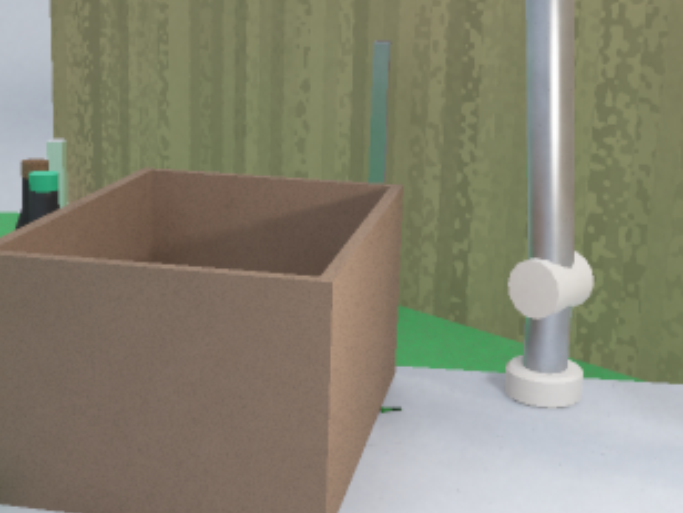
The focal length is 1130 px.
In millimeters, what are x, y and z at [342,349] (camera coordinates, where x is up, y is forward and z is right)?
(-77, 932, 1)

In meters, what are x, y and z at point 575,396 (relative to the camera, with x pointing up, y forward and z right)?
(-0.151, 1.221, 0.252)

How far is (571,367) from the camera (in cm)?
124.1

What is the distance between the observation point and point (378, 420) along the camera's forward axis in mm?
1172

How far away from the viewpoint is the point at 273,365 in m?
0.891

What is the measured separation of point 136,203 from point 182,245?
83 mm

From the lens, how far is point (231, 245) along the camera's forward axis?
1.287 metres

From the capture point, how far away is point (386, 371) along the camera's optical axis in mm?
1226

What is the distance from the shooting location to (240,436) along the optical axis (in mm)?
911

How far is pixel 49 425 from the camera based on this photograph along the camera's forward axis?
37.08 inches

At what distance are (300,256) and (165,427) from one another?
15.39 inches

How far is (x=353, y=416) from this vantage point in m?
1.019

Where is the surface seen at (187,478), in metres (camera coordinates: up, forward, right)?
(-0.181, 0.930, -0.126)

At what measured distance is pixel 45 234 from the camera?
1.024 meters
